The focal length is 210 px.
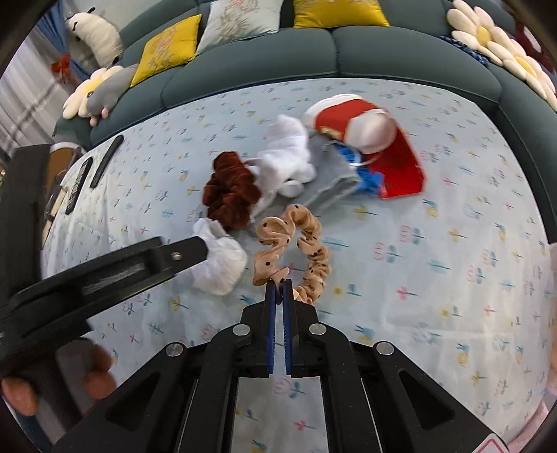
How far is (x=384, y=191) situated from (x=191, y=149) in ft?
0.865

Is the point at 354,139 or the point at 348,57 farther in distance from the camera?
the point at 348,57

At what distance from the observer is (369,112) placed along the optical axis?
173mm

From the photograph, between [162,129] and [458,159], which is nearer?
[458,159]

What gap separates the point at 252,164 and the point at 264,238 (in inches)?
3.67

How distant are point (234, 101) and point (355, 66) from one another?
0.475 meters

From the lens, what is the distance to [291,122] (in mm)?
182

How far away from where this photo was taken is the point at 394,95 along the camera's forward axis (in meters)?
0.250

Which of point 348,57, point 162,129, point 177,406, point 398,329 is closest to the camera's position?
point 177,406

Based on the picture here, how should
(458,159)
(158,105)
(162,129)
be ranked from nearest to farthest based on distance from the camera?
(458,159)
(162,129)
(158,105)

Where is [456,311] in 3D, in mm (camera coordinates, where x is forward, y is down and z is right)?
(128, 65, 149)

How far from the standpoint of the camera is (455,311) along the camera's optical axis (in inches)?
5.05

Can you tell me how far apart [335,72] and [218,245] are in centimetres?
69.0

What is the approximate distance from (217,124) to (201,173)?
0.103 metres

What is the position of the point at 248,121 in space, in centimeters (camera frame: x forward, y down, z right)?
(28.3, -16.5, -4.6)

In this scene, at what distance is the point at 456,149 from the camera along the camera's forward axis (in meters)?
0.188

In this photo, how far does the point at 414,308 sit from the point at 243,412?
0.540 feet

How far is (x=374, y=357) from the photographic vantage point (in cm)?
6.4

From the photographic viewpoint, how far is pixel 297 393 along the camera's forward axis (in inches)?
5.26

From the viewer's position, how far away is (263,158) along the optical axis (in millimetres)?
176

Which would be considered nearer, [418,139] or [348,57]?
[418,139]

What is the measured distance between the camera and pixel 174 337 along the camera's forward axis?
17.3 cm

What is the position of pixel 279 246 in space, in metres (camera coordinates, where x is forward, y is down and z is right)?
(0.132, 0.008, 0.000)
